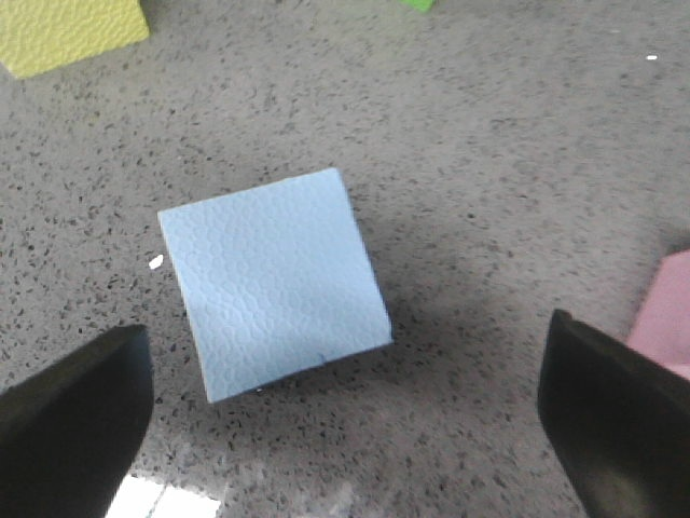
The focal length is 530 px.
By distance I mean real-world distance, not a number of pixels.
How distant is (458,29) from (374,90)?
0.06 m

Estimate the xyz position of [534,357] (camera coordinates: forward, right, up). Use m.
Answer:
(0.232, 0.082, -0.054)

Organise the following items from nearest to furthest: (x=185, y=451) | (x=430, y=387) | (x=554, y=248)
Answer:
(x=185, y=451) → (x=430, y=387) → (x=554, y=248)

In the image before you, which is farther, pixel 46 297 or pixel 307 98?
pixel 307 98

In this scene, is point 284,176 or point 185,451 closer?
point 185,451

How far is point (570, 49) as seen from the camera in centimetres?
28.0

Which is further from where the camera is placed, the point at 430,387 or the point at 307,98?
the point at 307,98

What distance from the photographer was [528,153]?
25.9 centimetres

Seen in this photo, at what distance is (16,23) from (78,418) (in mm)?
187

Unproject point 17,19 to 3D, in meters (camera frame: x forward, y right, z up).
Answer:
(0.201, -0.124, 0.081)

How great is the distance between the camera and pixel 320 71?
253mm

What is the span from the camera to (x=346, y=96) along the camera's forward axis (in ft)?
0.83

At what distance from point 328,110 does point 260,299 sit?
0.388 ft

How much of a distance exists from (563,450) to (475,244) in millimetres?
157

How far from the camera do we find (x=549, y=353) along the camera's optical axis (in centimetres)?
9.5

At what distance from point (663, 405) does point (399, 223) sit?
17.3cm

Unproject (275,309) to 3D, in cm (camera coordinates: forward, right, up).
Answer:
(16.1, -2.1, -2.3)

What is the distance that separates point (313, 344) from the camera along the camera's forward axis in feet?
0.53

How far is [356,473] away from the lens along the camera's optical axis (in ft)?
0.69

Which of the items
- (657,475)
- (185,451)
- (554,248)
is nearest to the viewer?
(657,475)

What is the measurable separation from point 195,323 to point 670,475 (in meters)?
0.12

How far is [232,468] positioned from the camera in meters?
0.20

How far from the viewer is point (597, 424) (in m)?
0.08
